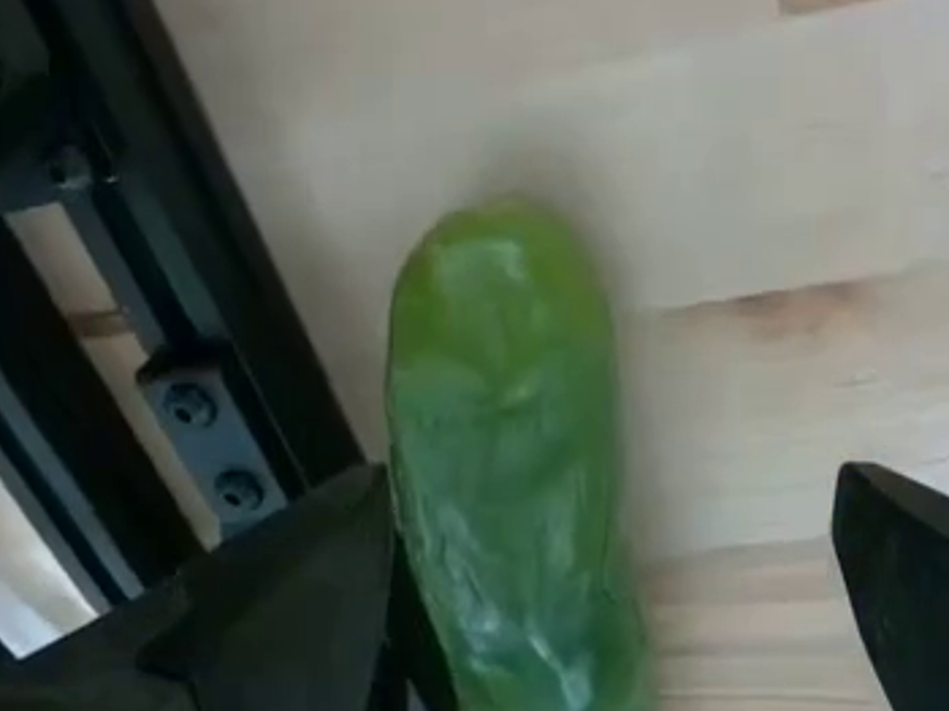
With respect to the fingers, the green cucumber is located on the left.
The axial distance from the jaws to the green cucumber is 3 centimetres.
